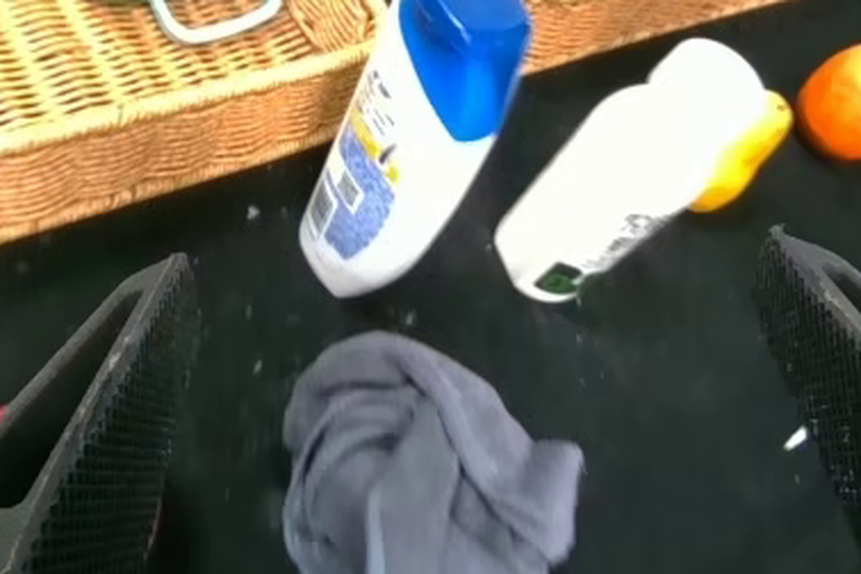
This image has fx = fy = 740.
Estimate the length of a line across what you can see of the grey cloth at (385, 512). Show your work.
Actual size ≈ 10.9 cm
Edges: (285, 512), (572, 512)
Apparent size = 572 − 285 = 287 px
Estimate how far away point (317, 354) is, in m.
0.332
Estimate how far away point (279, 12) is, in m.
0.399
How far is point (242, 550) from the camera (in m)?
0.284
